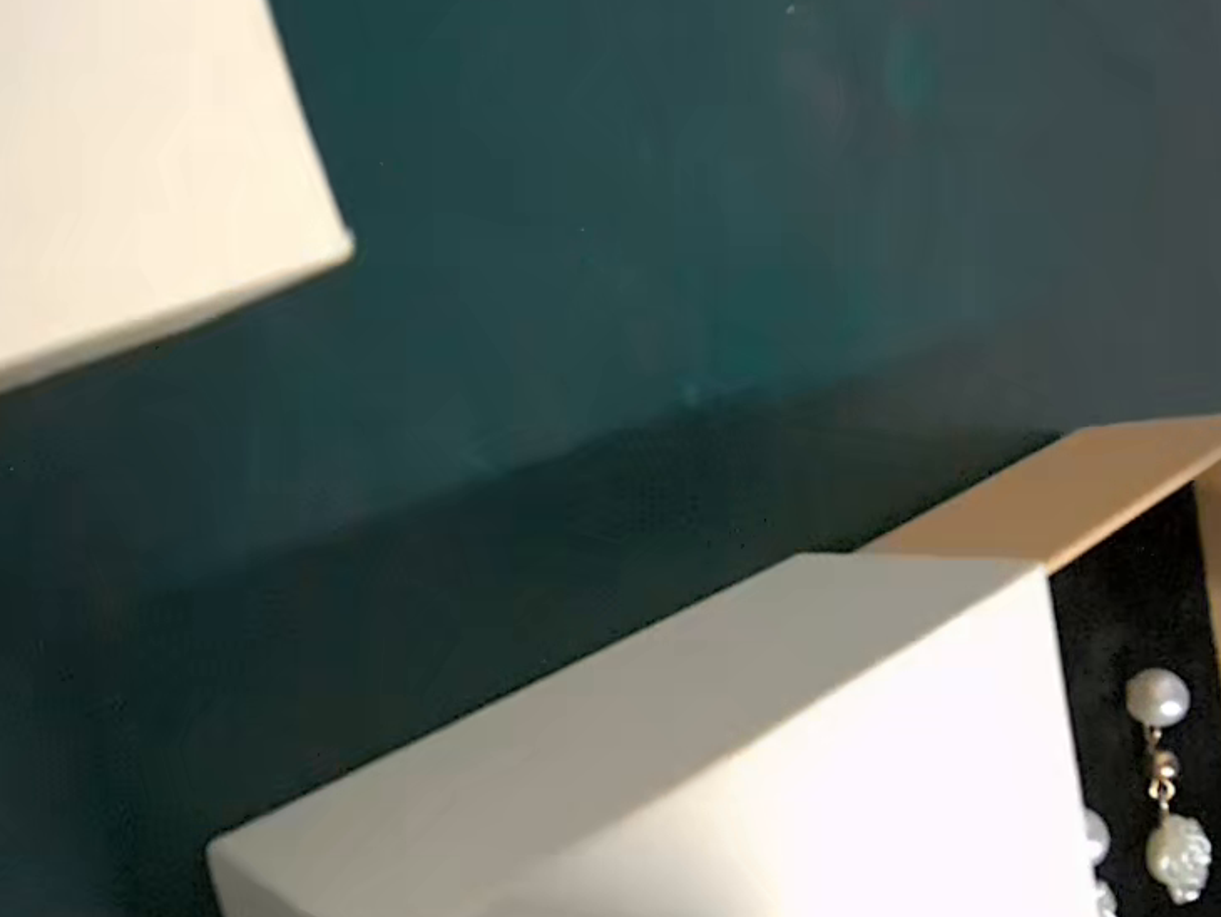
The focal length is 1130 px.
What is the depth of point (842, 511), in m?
0.159
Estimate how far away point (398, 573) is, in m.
0.121
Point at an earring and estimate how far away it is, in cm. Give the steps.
Position in the image: (1180, 855)
Edges: (1156, 669), (1184, 903)
Size in pixels = √((1184 - 1156)² + (903 - 669)²) = 236 px
Physical size ≈ 3.4 cm
Distance from the camera = focal length × physical size / size in pixels = 1130 × 3.4 / 236 = 16.3 cm
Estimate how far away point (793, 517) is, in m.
0.154
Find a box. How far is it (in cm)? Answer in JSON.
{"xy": [1056, 507], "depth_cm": 15.4}
